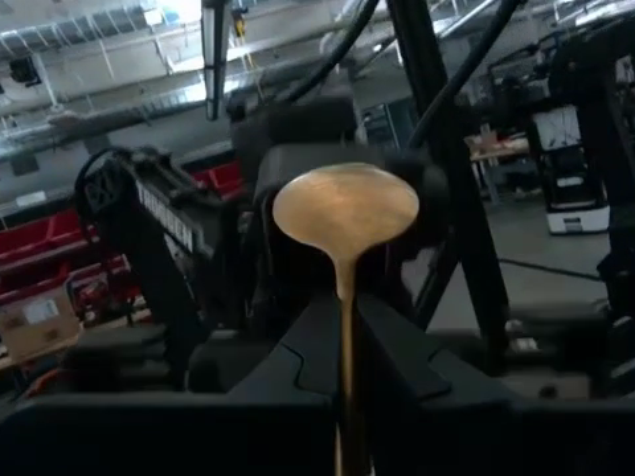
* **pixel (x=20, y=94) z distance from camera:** 400.4 centimetres
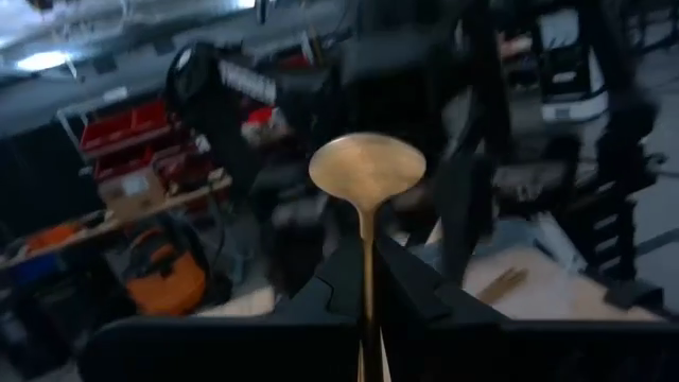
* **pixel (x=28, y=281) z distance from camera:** 251.8 centimetres
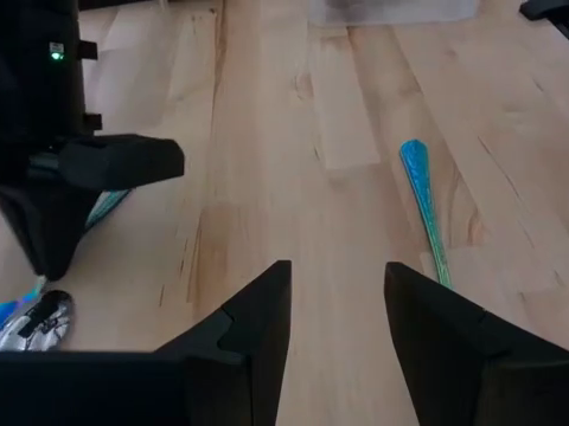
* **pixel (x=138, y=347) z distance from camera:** 22.4 centimetres
